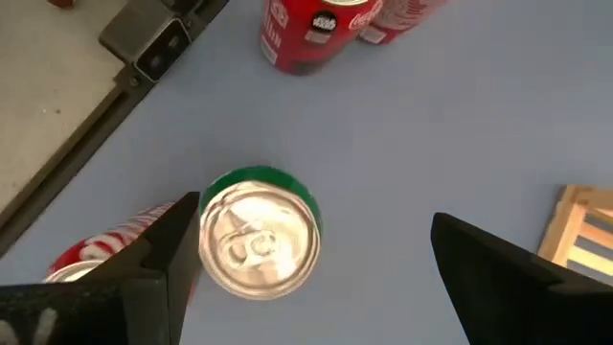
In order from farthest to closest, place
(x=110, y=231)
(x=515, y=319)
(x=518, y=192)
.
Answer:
1. (x=518, y=192)
2. (x=110, y=231)
3. (x=515, y=319)

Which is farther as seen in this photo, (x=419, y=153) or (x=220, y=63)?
(x=419, y=153)

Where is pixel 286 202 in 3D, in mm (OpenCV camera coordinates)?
(-11, 12, 135)

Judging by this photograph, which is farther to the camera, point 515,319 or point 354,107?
point 354,107

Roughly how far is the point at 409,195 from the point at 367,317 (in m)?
0.12

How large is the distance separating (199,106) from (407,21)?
0.16m

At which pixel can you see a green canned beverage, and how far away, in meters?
(259, 239), 0.131 meters

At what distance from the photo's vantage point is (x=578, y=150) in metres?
0.31

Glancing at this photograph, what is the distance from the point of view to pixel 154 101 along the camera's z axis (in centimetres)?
23.1

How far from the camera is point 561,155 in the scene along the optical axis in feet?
1.02

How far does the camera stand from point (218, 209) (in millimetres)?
130

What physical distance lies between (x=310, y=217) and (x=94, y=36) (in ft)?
0.71

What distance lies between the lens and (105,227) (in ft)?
0.76

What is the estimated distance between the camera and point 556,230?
308mm

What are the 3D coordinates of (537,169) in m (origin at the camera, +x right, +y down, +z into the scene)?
(0.226, -0.005, 0.306)

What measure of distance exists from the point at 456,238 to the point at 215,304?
0.726 ft

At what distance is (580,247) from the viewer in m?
0.32

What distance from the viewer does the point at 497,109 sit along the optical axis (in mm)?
292
